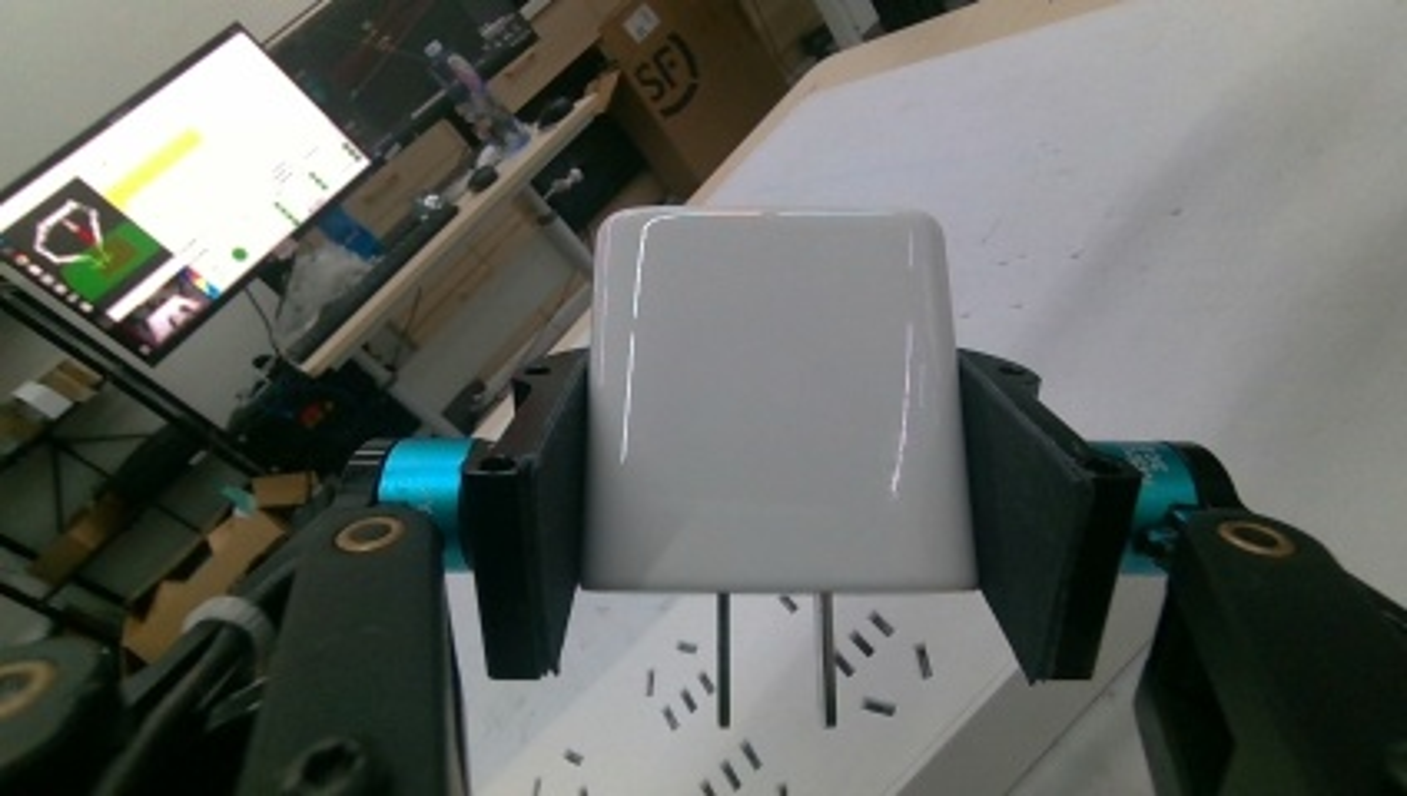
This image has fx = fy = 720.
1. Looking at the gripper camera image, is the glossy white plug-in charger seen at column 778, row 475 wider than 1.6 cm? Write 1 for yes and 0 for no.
1
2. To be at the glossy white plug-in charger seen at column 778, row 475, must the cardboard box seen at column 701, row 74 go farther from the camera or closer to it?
closer
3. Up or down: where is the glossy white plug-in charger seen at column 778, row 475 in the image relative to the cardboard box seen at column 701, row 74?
down
